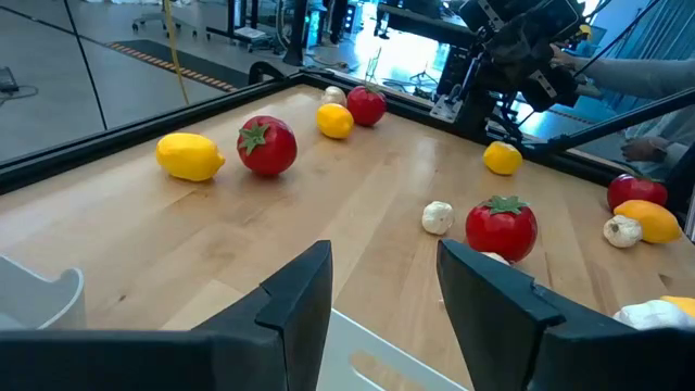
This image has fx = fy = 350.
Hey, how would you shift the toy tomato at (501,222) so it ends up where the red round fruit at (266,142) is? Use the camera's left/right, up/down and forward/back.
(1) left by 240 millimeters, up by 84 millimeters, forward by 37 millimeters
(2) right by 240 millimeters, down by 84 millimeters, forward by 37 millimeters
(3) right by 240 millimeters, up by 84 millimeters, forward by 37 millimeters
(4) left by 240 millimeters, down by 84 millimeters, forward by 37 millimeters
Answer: 1
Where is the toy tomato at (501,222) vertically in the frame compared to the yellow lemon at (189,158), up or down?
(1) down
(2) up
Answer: 1
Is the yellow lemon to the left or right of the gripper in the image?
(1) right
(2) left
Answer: 2
